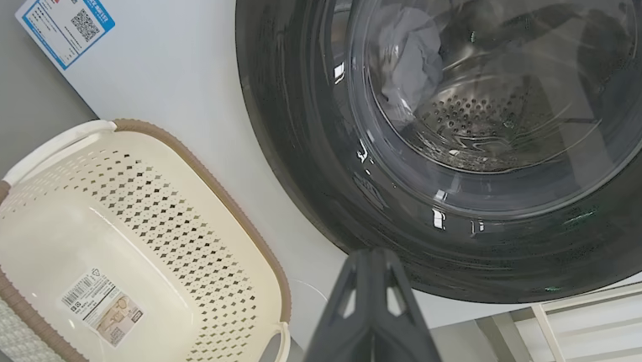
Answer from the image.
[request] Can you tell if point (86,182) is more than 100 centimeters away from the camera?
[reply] no
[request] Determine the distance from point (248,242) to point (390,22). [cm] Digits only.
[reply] 29.4
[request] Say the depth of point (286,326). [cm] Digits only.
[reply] 47.1
